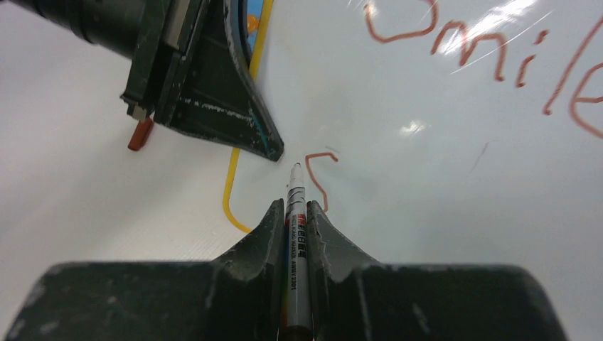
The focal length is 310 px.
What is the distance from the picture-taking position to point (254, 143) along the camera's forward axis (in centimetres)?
22.2

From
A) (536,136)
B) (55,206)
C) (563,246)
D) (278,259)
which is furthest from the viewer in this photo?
(55,206)

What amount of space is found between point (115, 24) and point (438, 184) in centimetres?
22.7

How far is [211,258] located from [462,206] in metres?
0.219

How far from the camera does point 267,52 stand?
0.688ft

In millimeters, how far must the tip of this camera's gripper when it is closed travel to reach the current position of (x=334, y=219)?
119

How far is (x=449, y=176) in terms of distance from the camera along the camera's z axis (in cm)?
21.8

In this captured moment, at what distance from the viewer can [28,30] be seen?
0.392 metres

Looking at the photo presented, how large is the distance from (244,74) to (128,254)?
0.685 ft

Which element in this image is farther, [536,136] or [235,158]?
[235,158]

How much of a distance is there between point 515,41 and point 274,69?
0.480 feet

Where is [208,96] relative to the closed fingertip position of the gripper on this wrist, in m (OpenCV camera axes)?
(-0.057, -0.065, 0.047)

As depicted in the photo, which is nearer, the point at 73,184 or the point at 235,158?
the point at 235,158

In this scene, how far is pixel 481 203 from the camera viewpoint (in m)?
0.219

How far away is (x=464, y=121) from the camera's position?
19.9 cm

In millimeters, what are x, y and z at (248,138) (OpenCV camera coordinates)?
(-37, -23, 219)

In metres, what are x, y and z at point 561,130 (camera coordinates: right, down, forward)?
(0.160, -0.025, 0.187)

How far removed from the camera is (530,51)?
17.4 centimetres

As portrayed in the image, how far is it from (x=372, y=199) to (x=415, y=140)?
0.191ft

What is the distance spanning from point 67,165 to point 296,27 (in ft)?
0.932

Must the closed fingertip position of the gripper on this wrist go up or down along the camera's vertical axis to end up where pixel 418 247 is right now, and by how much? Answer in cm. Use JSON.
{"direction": "down", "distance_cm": 4.5}

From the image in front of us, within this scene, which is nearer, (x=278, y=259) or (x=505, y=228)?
(x=278, y=259)

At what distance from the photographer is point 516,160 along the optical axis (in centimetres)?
20.1

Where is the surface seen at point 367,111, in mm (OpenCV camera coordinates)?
(47, -42, 213)

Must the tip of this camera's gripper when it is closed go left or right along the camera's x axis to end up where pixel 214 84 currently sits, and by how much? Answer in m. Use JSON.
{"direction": "left", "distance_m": 0.052}

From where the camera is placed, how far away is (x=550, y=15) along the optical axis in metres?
0.162

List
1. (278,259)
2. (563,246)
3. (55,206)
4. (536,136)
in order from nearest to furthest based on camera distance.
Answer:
(278,259) < (536,136) < (563,246) < (55,206)
